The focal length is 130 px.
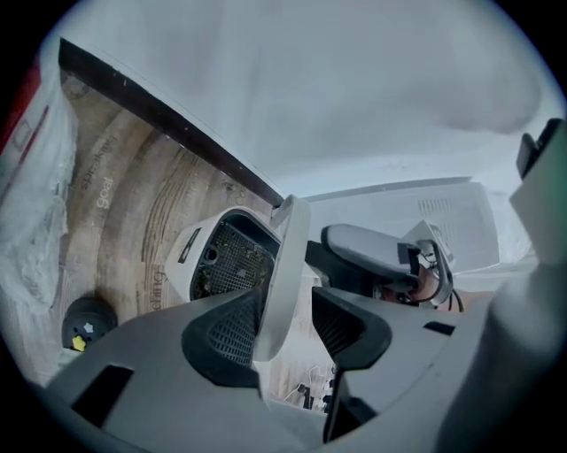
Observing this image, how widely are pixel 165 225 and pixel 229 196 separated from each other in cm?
19.3

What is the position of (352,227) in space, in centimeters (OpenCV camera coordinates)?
(5.4, 0.1, 10.1)

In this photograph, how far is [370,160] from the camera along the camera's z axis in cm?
28.4

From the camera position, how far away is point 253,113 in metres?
0.201

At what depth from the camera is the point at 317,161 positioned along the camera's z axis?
315mm

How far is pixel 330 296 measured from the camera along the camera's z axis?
0.075m

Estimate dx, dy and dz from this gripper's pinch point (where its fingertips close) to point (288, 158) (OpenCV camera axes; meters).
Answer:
(0.001, -0.223, 0.205)

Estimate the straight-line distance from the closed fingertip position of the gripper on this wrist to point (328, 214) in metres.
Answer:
0.354

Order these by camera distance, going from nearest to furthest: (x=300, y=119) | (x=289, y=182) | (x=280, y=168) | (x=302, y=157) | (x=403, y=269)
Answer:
1. (x=403, y=269)
2. (x=300, y=119)
3. (x=302, y=157)
4. (x=280, y=168)
5. (x=289, y=182)

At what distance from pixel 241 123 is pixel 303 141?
13.3 cm

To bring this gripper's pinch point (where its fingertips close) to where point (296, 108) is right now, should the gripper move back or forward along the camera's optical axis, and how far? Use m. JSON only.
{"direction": "forward", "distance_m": 0.079}

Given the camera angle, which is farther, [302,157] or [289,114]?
[302,157]

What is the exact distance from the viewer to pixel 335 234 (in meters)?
0.100

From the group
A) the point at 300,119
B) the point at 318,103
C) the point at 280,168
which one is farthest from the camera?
the point at 280,168

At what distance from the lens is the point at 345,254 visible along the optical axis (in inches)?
3.83

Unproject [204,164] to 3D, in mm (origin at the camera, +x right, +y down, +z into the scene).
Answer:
(-207, -160, 296)

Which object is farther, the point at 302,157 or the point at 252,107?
the point at 302,157

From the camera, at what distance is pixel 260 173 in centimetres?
36.8

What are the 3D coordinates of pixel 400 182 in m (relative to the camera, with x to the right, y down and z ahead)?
(0.356, -0.135, 0.326)

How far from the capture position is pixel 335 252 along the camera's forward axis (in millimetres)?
100

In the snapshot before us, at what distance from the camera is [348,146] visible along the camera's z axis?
25.7cm

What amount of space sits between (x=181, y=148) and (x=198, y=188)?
0.108 meters

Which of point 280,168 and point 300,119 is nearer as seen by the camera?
point 300,119

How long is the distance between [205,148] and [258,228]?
0.239 meters

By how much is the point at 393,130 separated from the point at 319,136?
0.517 feet

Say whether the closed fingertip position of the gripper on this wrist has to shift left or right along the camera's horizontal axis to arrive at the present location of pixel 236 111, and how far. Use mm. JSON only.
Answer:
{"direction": "left", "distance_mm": 96}

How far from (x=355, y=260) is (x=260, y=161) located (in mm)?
325
